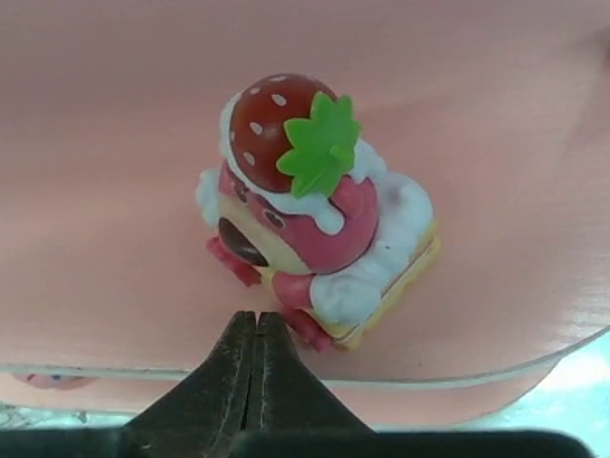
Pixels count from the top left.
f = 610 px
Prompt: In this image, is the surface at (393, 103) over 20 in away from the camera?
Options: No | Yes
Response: No

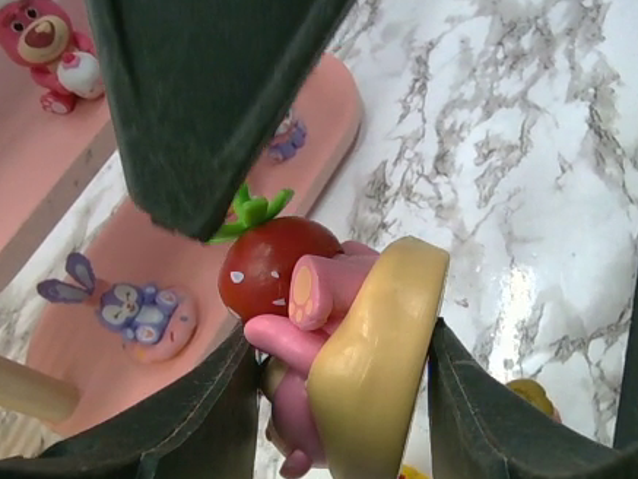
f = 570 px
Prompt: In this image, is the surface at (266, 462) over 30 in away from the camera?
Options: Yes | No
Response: No

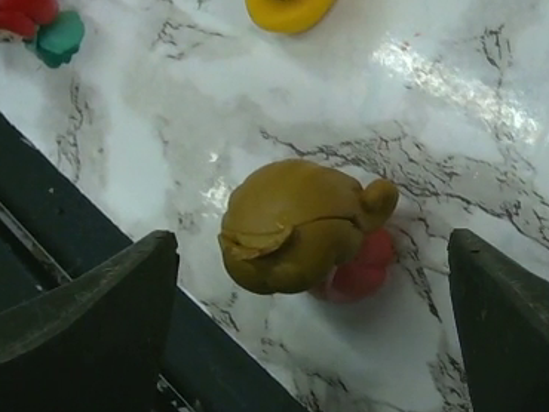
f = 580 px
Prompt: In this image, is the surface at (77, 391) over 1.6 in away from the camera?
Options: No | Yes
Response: Yes

